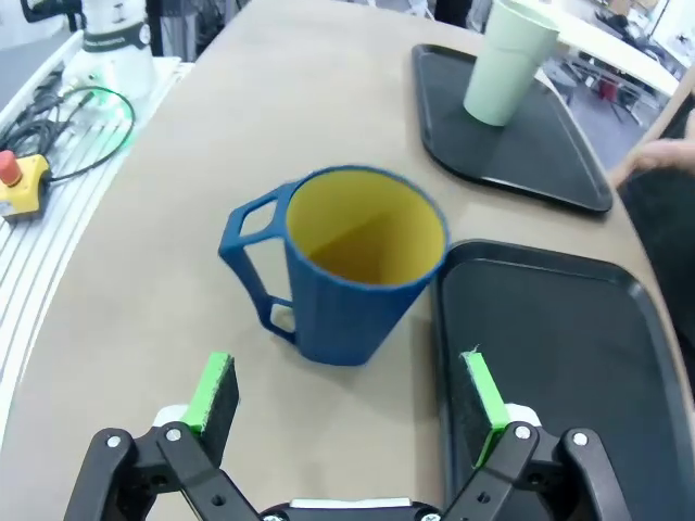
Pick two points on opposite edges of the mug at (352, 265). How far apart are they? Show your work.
Actual size ≈ 8.7 cm
Edge pixels: (262, 196), (407, 308)
Size in the image = √((407 − 262)² + (308 − 196)²) = 183 px
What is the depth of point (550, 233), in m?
0.369
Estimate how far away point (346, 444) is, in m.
0.224
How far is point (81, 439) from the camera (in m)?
0.192
